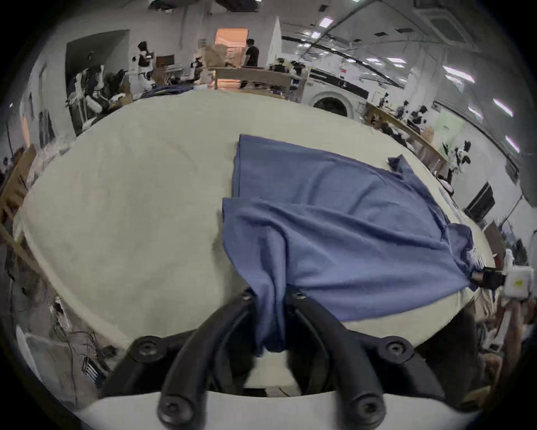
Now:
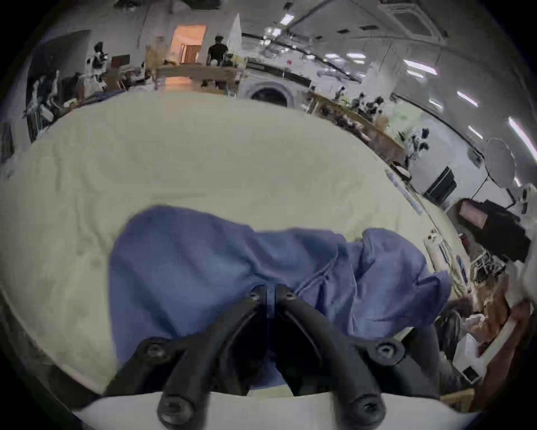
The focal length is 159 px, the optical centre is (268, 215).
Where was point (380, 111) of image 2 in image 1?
[425, 121]
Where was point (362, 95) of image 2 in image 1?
[406, 103]
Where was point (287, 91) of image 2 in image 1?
[348, 102]
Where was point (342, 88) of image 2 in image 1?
[386, 94]
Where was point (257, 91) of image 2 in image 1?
[319, 100]
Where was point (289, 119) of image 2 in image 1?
[363, 134]
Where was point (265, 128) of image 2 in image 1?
[356, 144]
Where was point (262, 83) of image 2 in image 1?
[324, 93]
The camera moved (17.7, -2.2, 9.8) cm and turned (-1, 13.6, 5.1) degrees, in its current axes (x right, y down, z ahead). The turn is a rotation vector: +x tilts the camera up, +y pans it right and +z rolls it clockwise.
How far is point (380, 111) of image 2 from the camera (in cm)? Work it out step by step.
In image 1: (425, 121)
Lens distortion: too large to triangulate
Estimated depth ≈ 272.6 cm
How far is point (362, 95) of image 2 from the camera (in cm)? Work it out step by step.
In image 1: (406, 103)
Lens distortion: too large to triangulate
Estimated depth ≈ 347.9 cm
